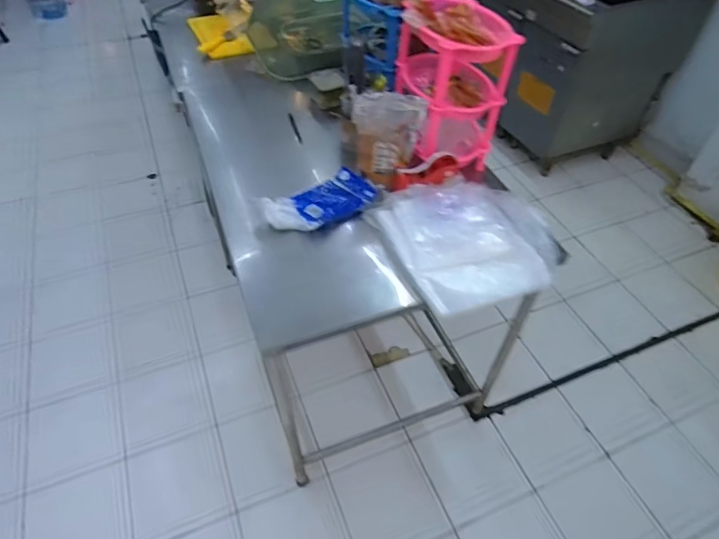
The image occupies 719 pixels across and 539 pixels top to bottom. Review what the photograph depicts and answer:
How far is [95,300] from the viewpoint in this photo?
6.725ft

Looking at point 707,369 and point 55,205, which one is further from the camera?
point 55,205

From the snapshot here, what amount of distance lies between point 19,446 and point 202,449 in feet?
2.043

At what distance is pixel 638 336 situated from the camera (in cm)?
191.4

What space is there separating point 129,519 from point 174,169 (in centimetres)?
164.6

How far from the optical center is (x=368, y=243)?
3.542ft

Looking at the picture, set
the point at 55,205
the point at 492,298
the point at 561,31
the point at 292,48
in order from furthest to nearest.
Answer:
the point at 55,205 → the point at 561,31 → the point at 292,48 → the point at 492,298

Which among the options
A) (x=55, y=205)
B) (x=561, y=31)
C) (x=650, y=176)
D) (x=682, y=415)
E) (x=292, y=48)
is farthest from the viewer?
(x=650, y=176)

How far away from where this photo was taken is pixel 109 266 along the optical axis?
213.2cm

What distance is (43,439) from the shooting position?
1611mm

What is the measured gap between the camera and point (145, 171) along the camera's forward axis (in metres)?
2.481

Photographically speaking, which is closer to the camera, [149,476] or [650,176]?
[149,476]

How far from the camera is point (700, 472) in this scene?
1591mm

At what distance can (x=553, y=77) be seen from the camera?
2073mm

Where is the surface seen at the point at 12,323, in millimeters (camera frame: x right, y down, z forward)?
(-1378, 213, 1876)

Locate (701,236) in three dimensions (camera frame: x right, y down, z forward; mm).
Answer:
(1633, -158, 2254)

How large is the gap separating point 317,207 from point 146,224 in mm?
1500

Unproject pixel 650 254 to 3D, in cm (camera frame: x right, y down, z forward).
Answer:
(133.7, -7.1, 217.3)

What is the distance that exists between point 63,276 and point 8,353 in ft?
1.200

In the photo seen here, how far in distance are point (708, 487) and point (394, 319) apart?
118.1 centimetres

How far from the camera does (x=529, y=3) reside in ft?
6.579

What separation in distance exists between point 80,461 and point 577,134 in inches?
101.59
